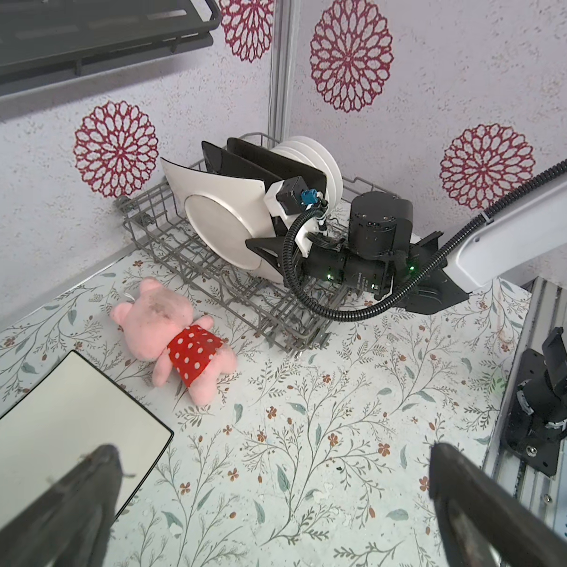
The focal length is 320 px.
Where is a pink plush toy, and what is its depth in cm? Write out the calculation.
Position in the image: (162, 333)
Edge pixels: (135, 301), (216, 386)
Span in pixels = √((216 - 135)² + (386 - 301)²) = 117 px
Physical span ≈ 17.4 cm
Depth = focal length · physical span / span in pixels = 320 · 17.4 / 117 = 47.6 cm
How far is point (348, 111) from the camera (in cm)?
78.6
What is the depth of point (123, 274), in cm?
63.2
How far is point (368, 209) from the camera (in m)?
0.36
